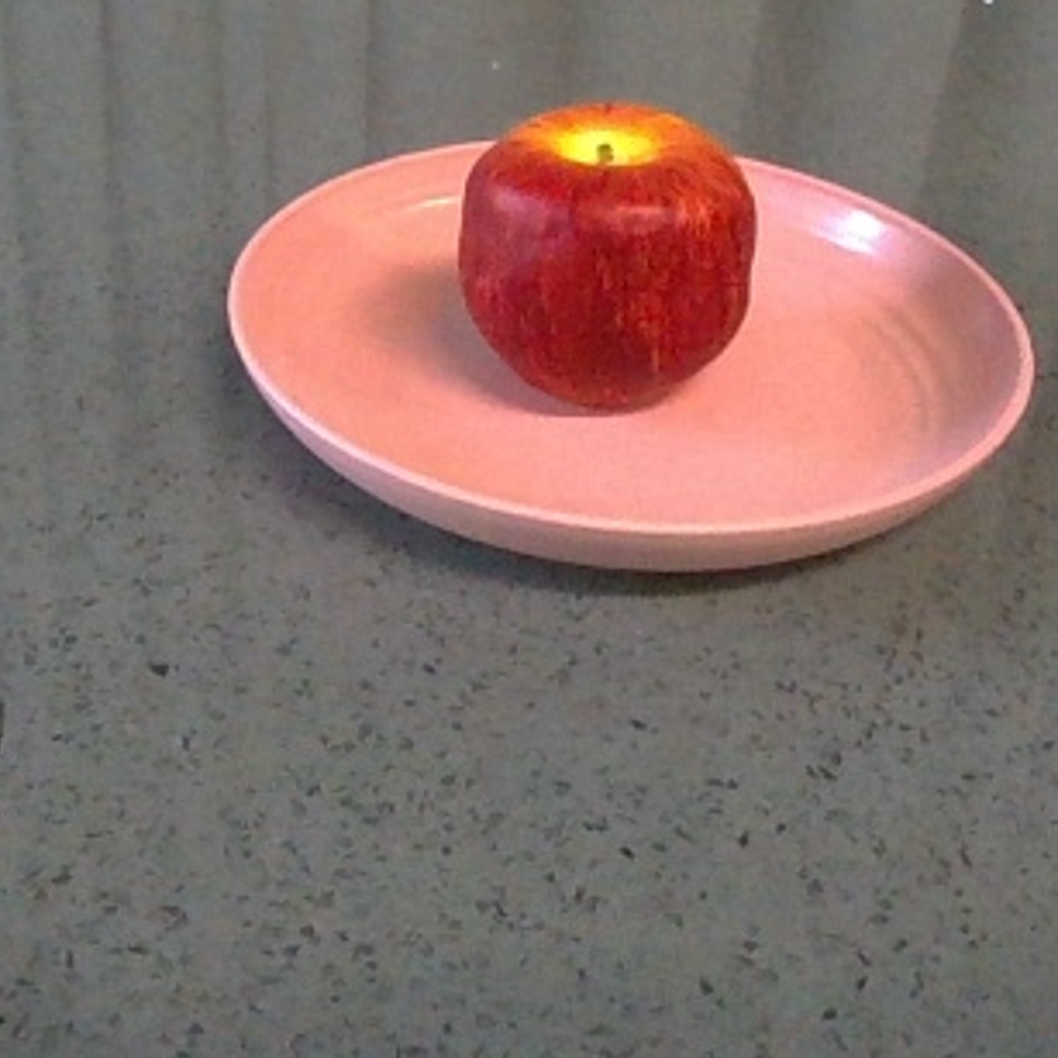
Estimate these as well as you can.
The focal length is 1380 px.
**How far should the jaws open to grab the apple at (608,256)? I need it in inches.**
The physical width of the apple at (608,256) comes out to 2.7 inches.

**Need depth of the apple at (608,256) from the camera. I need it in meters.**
The distance from the camera to the apple at (608,256) is 0.303 meters.

